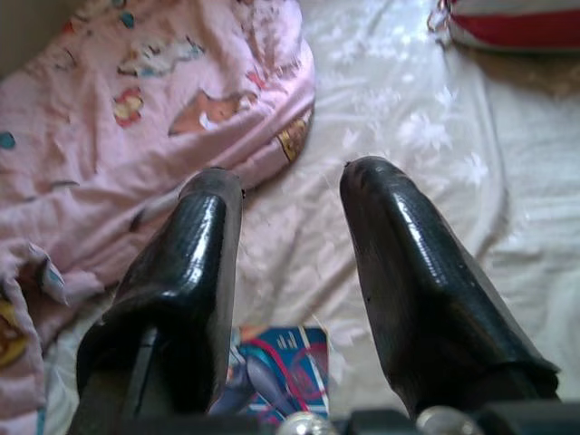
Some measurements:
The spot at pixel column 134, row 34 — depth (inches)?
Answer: 34
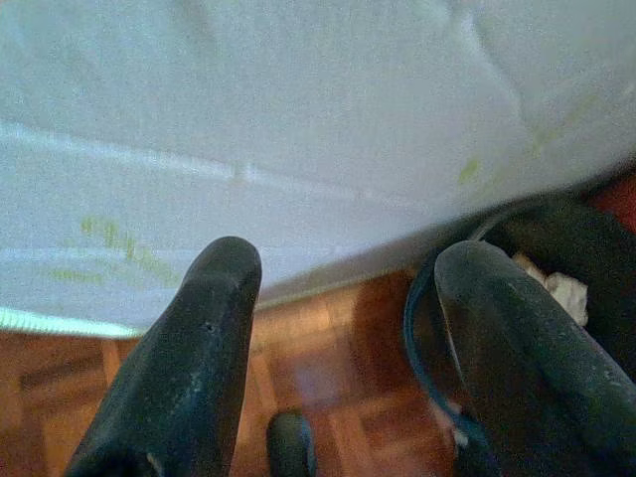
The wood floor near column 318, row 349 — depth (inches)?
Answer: 26
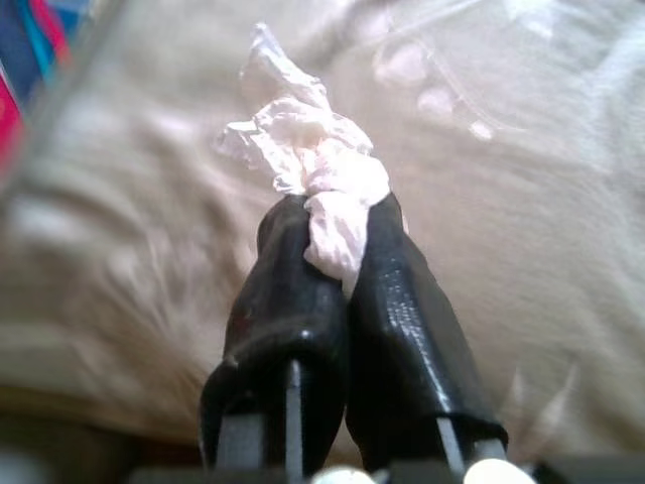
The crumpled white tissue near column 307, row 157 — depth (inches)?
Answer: 4
